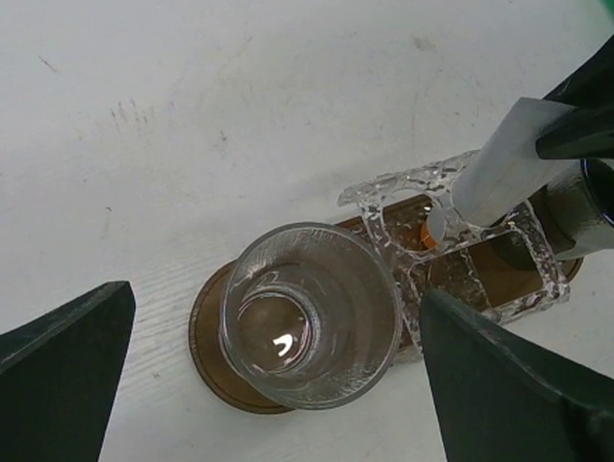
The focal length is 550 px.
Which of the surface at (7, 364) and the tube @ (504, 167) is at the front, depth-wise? The surface at (7, 364)
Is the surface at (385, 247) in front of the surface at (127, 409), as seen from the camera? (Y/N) Y
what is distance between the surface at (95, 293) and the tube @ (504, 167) 20.1 cm
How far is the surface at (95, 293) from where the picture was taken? 13.3 cm
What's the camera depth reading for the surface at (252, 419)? 35.4 cm
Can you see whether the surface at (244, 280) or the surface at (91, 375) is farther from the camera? The surface at (244, 280)
